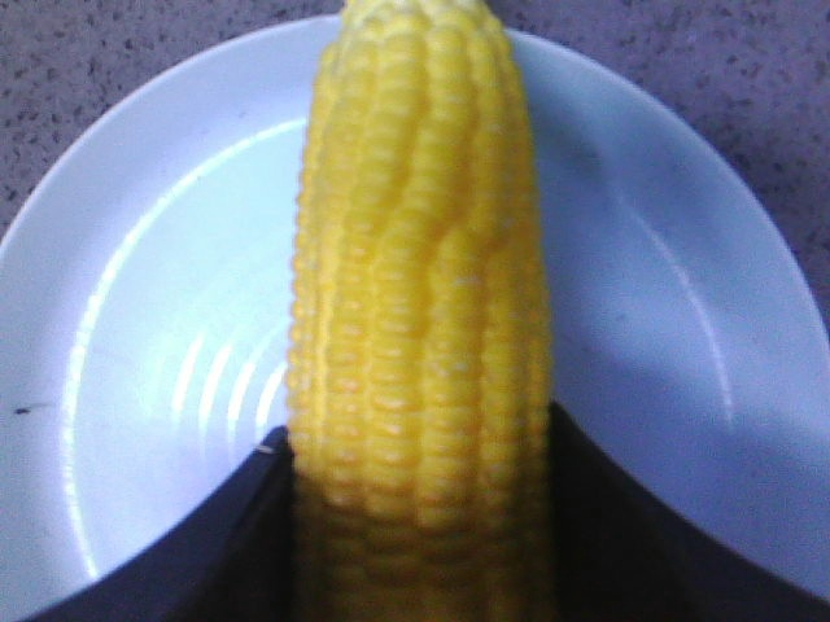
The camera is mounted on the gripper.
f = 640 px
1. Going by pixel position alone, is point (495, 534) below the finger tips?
Yes
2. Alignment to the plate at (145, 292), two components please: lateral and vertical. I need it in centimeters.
Left by 6.7 centimeters, then up by 1.8 centimeters
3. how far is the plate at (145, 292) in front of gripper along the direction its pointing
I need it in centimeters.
~4.6 centimeters
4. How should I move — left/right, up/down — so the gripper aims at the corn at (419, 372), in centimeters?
Left by 0.2 centimeters, then up by 2.6 centimeters
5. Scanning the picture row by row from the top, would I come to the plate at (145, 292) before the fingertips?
Yes
